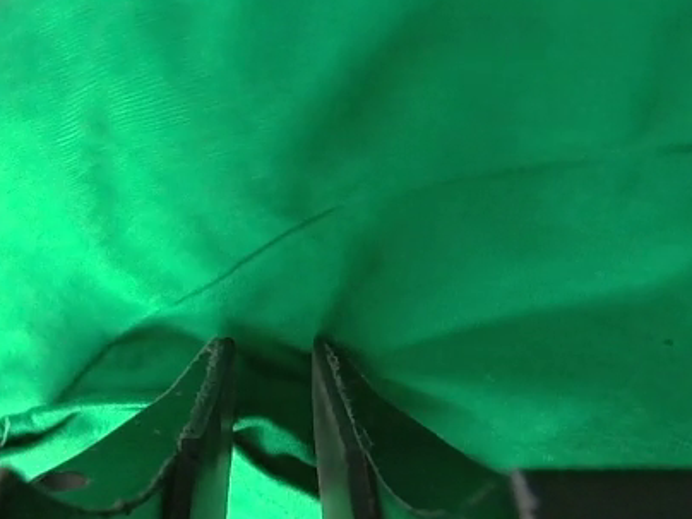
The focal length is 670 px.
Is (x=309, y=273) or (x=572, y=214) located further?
(x=309, y=273)

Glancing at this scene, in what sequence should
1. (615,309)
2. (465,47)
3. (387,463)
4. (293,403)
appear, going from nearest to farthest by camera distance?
(387,463) → (465,47) → (615,309) → (293,403)

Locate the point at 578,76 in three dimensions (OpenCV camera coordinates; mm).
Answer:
(34, -27, 102)

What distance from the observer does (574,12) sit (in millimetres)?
96

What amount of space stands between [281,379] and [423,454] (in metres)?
0.074

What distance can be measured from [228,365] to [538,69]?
0.079 meters

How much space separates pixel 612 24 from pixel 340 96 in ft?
0.135

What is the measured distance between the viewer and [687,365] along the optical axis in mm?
128

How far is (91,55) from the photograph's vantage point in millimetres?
118

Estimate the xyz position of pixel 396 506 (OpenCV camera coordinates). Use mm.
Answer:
(5, 23, 63)

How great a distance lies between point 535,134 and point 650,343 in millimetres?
47

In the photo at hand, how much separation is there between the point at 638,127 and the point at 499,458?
0.078m

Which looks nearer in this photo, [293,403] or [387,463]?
[387,463]

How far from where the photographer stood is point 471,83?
106 mm

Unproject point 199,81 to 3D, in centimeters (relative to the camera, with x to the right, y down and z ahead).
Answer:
(-2.6, -3.1, 11.6)

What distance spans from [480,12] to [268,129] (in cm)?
4.0

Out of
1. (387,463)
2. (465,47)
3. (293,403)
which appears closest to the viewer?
(387,463)

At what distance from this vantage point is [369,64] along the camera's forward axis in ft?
0.354

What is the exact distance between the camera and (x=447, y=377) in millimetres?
142

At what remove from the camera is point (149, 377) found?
168mm

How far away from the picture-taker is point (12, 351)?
19.4 centimetres

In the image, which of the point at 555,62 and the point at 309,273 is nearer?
the point at 555,62

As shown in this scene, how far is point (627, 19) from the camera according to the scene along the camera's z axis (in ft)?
0.312
